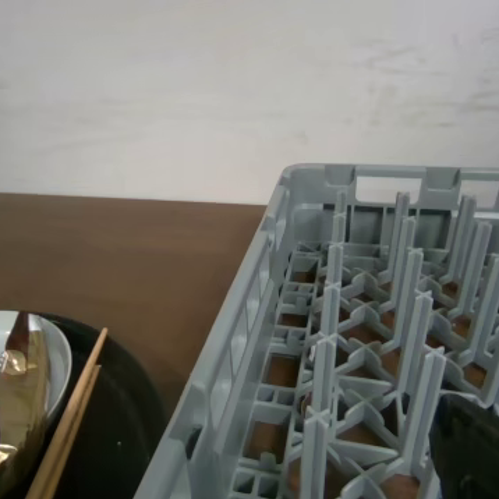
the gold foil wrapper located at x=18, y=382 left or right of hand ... Left.
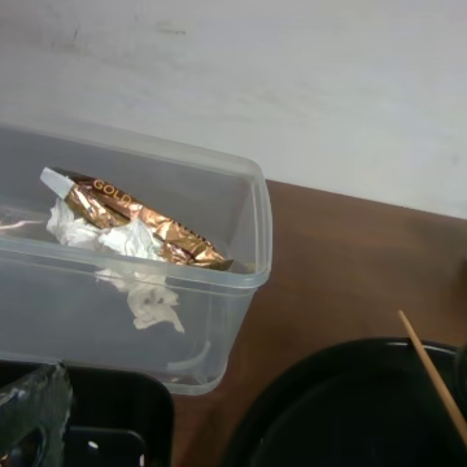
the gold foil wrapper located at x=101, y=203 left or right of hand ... Left.
